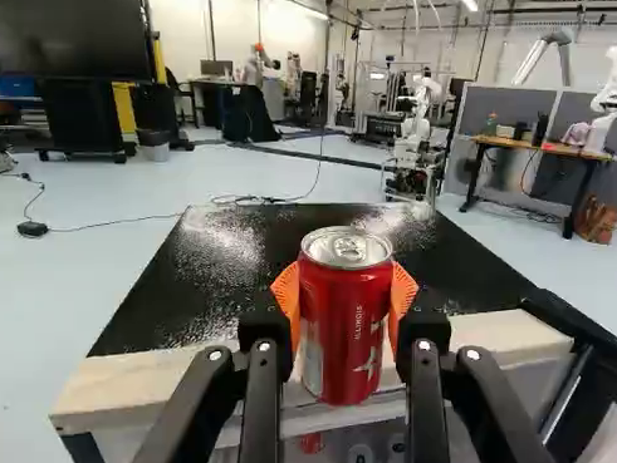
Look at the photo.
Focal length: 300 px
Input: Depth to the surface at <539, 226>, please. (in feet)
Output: Looks like 8.5 ft.
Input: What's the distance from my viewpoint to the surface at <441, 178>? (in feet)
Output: Somewhere near 10.5 ft.
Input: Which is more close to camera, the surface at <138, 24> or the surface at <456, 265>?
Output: The surface at <456, 265> is in front.
